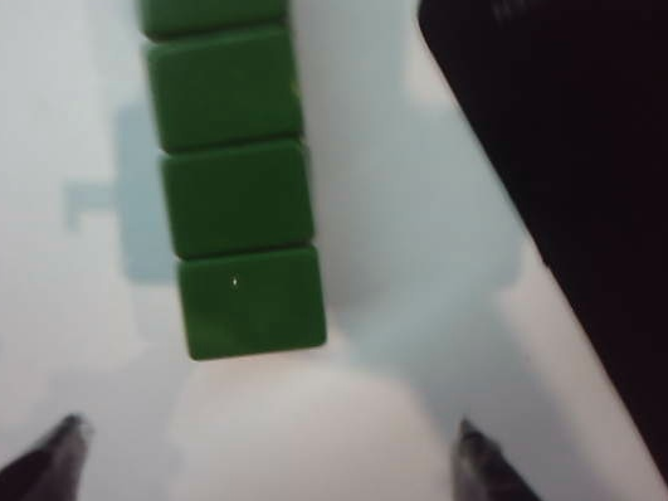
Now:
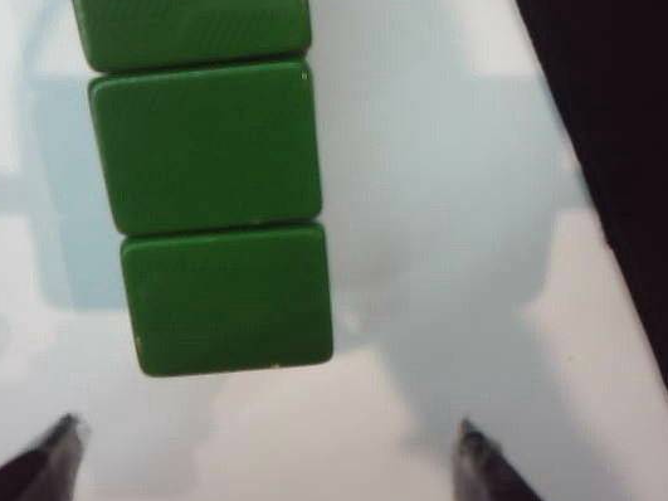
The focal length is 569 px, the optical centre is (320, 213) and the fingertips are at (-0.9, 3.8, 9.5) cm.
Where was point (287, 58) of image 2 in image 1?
[288, 137]
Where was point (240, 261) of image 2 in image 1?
[256, 273]
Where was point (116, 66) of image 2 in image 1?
[177, 146]
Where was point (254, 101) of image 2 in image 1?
[266, 165]
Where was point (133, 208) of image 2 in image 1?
[186, 239]
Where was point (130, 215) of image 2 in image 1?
[182, 244]
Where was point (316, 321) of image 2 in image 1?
[311, 315]
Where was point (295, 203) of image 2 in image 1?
[293, 232]
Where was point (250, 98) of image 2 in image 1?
[264, 164]
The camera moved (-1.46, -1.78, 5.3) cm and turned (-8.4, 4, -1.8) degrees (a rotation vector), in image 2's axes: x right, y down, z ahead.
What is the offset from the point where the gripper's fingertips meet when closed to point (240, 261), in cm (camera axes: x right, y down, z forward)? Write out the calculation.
Same point in image 1: (256, 273)
Lens distortion: small
Without the rotation = (256, 273) rotated by (8.4, -4, 1.8) degrees = (215, 187)
Shift in y = 187 - 261 = -74 px
Pixels from centre = 187 - 213 = -26 px
Depth = (focal length * move down - pixels from centre * move ahead) / shift = (569 * (-1.78) - (-26) * 5.3) / (-74) = (-1012.82 - (-137.8)) / (-74) = -875.02 / (-74) = 11.8 cm
Right of the camera = (x - centre x) * depth / focal length = (240 - 320) * 11.8 / 569 = -1.7 cm
Down from the camera = (y - centre y) * depth / focal length = (261 - 213) * 11.8 / 569 = 1.0 cm
Offset = (right, down, depth) - fingertips = (-1.7, 1.0, 11.8) - (-0.9, 3.8, 9.5) = (-0.8, -2.8, 2.3) cm
Between the fingers? no
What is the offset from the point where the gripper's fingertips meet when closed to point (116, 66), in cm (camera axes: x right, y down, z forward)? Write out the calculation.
Same point in image 1: (177, 146)
Lens distortion: small, but the point shifts too little to triangulate reliably
Depth by eye ≈ 11.0 cm
Right of the camera = (x - centre x) * depth / focal length = (116 - 320) * 11.0 / 569 = -3.9 cm
Down from the camera = (y - centre y) * depth / focal length = (66 - 213) * 11.0 / 569 = -2.8 cm
Offset = (right, down, depth) - fingertips = (-3.9, -2.8, 11.0) - (-0.9, 3.8, 9.5) = (-3.0, -6.6, 1.5) cm
Between the fingers? no
